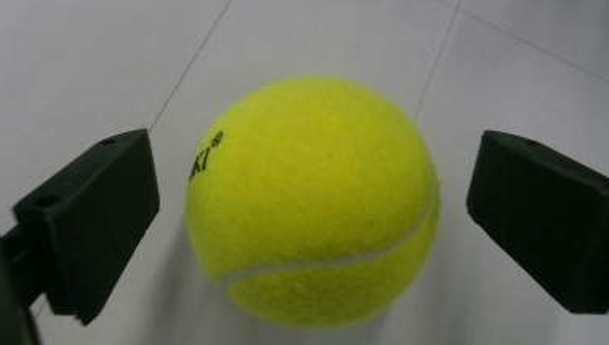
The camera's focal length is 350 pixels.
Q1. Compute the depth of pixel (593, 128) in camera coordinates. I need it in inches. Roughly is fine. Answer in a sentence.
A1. From the lens, pixel (593, 128) is about 6 inches away.

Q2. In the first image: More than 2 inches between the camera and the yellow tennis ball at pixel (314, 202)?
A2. Yes

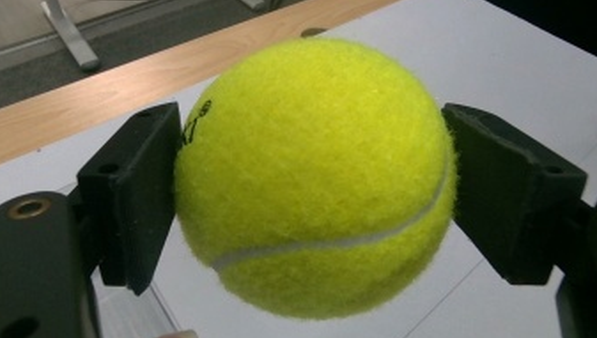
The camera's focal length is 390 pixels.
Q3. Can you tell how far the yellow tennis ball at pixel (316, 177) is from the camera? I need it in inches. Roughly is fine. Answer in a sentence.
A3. Seen from the camera, the yellow tennis ball at pixel (316, 177) lies at a depth of 3 inches.

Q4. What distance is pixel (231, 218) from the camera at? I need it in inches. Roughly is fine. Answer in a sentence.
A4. In camera coordinates, pixel (231, 218) has a depth of 3 inches.

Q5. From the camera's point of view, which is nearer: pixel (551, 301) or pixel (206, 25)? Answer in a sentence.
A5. Looking at pixel (551, 301) and pixel (206, 25), what sits nearer the lens is pixel (551, 301).

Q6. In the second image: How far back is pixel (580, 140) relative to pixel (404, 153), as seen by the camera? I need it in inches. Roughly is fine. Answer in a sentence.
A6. The depth gap between pixel (404, 153) and the farther pixel (580, 140) is 12 inches.

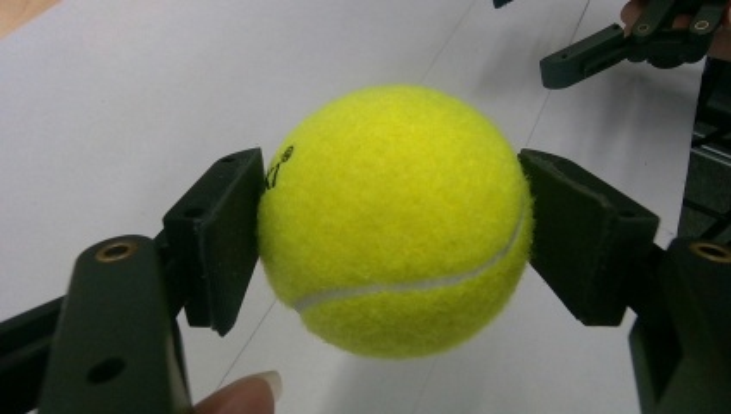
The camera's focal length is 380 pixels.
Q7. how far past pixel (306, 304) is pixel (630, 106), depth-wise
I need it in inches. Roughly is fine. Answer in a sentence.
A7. The depth gap between pixel (306, 304) and the farther pixel (630, 106) is 8 inches.

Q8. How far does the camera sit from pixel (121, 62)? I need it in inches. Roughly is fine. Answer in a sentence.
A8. The range from the camera to pixel (121, 62) is 11 inches.

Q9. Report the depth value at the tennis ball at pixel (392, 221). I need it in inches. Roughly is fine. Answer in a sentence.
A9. The tennis ball at pixel (392, 221) sits 3 inches from the camera.

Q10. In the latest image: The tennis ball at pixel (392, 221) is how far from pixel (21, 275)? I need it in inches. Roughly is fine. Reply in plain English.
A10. Straight-line distance, pixel (21, 275) to the tennis ball at pixel (392, 221): 9 inches.

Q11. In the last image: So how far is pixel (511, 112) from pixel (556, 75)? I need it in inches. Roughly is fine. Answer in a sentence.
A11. The direct distance between pixel (511, 112) and pixel (556, 75) works out to 3 inches.

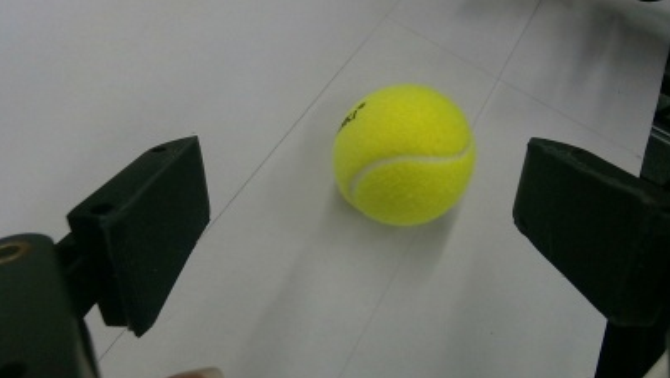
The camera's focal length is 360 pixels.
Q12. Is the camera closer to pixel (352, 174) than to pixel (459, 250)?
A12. Yes

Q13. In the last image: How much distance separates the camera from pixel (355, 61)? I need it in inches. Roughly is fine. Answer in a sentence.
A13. Along the camera's viewing axis, pixel (355, 61) is 10 inches out.

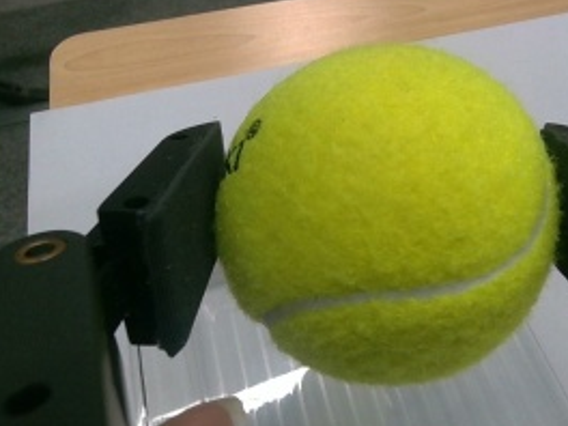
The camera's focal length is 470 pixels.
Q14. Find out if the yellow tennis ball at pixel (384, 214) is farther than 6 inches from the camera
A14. No

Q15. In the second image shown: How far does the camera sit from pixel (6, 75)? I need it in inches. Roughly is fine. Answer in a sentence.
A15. Measured from the camera, pixel (6, 75) is 54 inches away.

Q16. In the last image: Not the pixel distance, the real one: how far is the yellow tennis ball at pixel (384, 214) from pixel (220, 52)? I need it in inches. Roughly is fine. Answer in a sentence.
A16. A straight line from the yellow tennis ball at pixel (384, 214) to pixel (220, 52) would be 12 inches long.

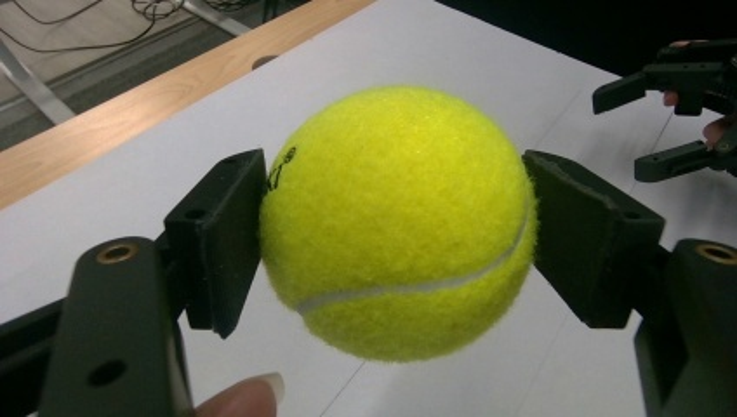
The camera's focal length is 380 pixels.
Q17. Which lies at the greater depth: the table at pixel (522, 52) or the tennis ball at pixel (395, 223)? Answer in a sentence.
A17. Looking at the table at pixel (522, 52) and the tennis ball at pixel (395, 223), the one further back is the table.

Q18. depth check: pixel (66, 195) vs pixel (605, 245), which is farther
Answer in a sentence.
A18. In this photo, of pixel (66, 195) and pixel (605, 245), the more distant one is pixel (66, 195).

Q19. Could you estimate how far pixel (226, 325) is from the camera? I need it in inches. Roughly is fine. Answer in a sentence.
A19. The distance from the camera to pixel (226, 325) is 3 inches.

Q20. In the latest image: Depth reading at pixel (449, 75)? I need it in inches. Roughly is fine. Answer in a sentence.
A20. Pixel (449, 75) has a depth from the camera of 17 inches.

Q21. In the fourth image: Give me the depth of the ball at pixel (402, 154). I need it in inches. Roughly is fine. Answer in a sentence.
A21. Relative to the camera, the ball at pixel (402, 154) sits at a depth of 6 inches.

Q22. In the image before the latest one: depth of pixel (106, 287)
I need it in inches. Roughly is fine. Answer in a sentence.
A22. Measured from the camera, pixel (106, 287) is 3 inches away.

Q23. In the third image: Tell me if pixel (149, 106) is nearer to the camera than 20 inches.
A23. Yes

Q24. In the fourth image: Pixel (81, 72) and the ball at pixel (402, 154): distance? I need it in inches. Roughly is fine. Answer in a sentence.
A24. A string stretched from pixel (81, 72) to the ball at pixel (402, 154) would measure 8 inches.

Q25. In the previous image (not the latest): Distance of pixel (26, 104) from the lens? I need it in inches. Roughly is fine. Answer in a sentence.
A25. The camera sees pixel (26, 104) at a depth of 52 inches.

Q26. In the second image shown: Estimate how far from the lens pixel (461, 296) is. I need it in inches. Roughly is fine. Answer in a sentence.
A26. Pixel (461, 296) lies at roughly 11 inches from the camera.

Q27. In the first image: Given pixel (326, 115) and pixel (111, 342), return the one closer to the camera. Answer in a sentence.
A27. Looking at pixel (326, 115) and pixel (111, 342), what sits nearer the lens is pixel (326, 115).

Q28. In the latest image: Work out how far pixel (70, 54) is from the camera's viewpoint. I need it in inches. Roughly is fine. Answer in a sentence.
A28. Along the camera's viewing axis, pixel (70, 54) is 63 inches out.

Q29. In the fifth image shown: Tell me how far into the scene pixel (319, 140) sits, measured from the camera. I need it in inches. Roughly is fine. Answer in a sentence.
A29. The distance from the camera to pixel (319, 140) is 3 inches.

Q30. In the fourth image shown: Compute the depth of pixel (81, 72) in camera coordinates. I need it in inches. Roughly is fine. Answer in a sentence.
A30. Pixel (81, 72) appears at a camera distance of 8 inches.

